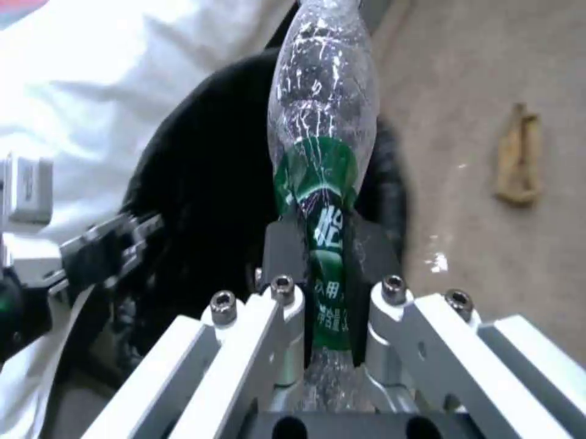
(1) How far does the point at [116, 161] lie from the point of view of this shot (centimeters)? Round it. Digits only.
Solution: 53
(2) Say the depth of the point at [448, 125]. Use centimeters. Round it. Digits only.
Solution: 76
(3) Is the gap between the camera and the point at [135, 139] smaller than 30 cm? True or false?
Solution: False
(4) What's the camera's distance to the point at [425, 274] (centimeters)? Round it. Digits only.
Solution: 59
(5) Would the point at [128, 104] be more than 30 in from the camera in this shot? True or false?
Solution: False
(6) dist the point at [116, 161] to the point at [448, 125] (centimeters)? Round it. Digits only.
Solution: 76
